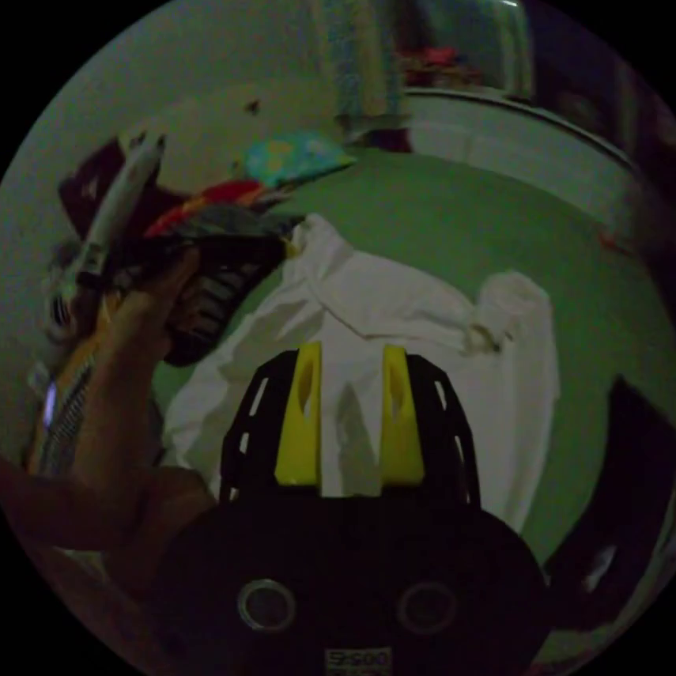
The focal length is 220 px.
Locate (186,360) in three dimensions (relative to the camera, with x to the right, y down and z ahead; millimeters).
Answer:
(-327, 42, 420)

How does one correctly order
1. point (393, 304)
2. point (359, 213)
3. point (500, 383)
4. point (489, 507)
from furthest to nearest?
point (359, 213)
point (393, 304)
point (500, 383)
point (489, 507)

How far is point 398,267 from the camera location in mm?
452

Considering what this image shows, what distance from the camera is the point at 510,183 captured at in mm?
809

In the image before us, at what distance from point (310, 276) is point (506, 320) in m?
0.408

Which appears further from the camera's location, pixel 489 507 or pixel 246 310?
pixel 246 310

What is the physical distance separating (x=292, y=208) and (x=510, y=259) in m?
0.747

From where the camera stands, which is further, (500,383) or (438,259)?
(438,259)

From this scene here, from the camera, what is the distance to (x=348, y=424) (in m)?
0.300

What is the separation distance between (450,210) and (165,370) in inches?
37.04

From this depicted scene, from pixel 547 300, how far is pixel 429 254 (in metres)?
0.286

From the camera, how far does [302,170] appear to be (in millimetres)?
883

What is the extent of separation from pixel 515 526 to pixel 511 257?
582 mm

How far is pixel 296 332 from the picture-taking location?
0.407 m

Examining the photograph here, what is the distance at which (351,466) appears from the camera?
0.873 ft

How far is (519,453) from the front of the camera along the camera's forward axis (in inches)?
8.49

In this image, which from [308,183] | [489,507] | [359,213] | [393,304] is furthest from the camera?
[308,183]

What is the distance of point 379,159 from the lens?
3.528 ft

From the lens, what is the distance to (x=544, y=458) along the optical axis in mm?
198

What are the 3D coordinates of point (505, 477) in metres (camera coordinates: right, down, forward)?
(0.221, 0.184, 0.205)

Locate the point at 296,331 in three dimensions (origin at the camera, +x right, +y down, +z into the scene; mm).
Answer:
(-76, -12, 407)

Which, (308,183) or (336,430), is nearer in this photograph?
(336,430)

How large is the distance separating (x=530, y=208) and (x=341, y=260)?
2.926 feet
